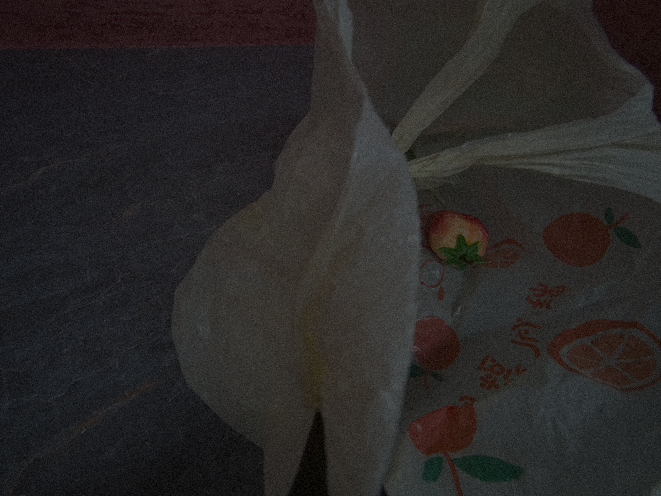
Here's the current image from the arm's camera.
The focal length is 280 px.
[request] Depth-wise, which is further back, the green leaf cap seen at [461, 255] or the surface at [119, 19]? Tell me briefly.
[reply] The surface at [119, 19] is the more distant one.
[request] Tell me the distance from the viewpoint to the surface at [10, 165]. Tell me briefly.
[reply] Depth: 30.4 centimetres.
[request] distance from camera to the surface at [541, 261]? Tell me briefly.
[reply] It's about 24.6 centimetres away.
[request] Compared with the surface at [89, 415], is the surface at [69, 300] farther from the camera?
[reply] Yes.
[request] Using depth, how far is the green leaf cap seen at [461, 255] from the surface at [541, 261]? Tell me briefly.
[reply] I get 6.7 centimetres.
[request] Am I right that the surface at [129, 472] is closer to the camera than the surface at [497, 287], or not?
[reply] Yes.
